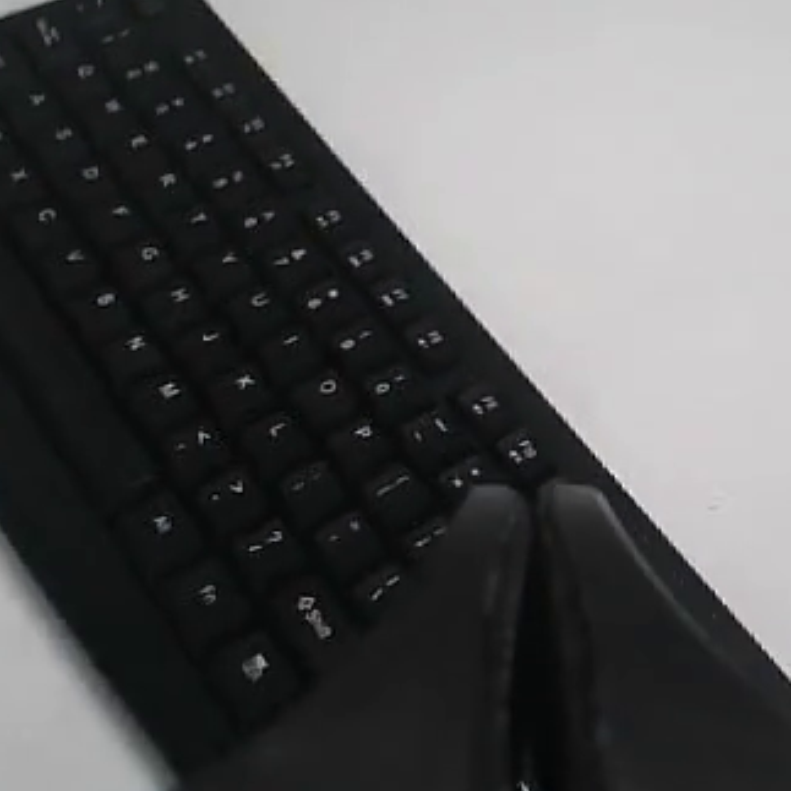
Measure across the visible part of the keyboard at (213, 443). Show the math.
Physical span ≈ 14.7 cm
Endpoints: (42, 589), (426, 264)
Span in pixels = sqrt((426 - 42)^2 + (589 - 264)^2) = 503 px
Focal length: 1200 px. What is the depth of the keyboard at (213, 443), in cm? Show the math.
Depth = focal length * physical span / span in pixels = 1200 * 14.7 / 503 = 35.1 cm
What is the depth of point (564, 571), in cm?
9.7
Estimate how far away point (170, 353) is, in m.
0.354
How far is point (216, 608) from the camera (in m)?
0.313
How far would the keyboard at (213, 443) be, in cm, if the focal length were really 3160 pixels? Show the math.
Depth = focal length * physical span / span in pixels = 3160 * 14.7 / 503 = 92.3 cm
